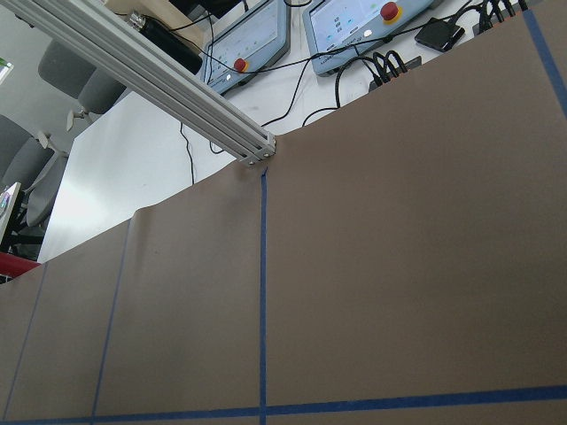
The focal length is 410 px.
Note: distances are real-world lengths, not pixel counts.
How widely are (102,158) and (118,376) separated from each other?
0.93 metres

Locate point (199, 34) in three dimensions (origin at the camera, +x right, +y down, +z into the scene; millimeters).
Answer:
(-256, -533, 1237)

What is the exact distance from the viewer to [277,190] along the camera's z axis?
62.5 cm

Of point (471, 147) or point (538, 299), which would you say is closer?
point (538, 299)

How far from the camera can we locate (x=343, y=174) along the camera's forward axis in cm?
55.3

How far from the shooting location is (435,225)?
1.449ft

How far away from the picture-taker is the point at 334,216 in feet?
1.76

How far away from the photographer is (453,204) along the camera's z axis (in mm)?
438

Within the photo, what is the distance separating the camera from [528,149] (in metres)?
0.41

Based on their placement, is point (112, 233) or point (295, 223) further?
point (112, 233)

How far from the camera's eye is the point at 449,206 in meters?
0.44

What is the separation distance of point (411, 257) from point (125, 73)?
0.41 m

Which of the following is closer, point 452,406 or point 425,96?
point 452,406

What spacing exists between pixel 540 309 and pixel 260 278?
0.34 meters

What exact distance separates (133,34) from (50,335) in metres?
0.77

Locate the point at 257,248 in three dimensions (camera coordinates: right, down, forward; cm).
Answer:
(-4.0, 5.5, 60.7)

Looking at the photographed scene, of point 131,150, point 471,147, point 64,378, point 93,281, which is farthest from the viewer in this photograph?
point 131,150

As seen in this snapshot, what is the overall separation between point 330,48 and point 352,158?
346mm

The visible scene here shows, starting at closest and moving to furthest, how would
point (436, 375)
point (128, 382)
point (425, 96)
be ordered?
point (436, 375), point (425, 96), point (128, 382)

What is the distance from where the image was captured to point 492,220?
40.6 centimetres

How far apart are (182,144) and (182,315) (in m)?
0.57

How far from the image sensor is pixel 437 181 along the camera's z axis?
1.509ft

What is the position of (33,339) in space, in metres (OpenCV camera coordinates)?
(-0.613, 0.313, 0.995)
